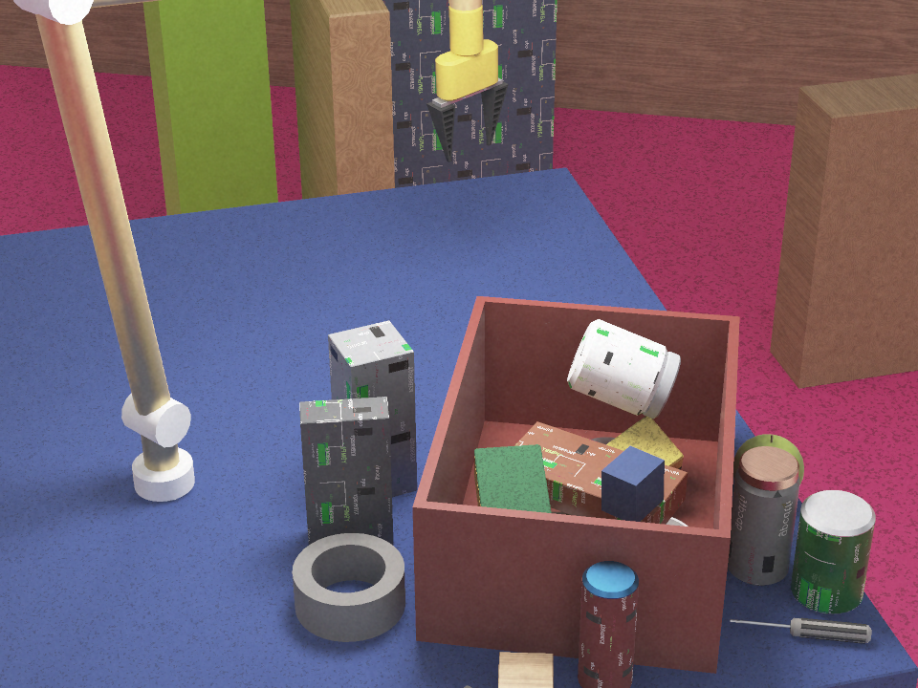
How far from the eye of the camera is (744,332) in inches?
145.00

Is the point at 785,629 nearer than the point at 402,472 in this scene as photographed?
Yes

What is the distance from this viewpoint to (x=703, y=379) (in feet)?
6.269

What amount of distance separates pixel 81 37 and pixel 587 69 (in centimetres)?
319.4

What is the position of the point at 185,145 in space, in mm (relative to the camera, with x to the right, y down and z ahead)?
(-539, -390, 3261)

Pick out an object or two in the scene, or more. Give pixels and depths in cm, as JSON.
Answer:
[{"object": "jar", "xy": [623, 370], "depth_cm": 177.3}]

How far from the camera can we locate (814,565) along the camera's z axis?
1.672 meters

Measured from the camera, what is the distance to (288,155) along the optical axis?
14.621ft

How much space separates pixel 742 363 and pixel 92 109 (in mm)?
2221

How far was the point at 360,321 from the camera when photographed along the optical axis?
86.34 inches

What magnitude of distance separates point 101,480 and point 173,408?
0.156m

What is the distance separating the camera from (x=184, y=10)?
3117 mm

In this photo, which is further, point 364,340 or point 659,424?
point 659,424

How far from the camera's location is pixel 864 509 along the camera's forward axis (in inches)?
65.73

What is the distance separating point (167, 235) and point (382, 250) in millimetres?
315

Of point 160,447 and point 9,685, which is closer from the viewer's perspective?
point 9,685

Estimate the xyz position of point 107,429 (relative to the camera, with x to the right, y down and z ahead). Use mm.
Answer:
(-421, 103, 1987)

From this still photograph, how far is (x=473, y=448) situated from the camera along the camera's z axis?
75.28 inches
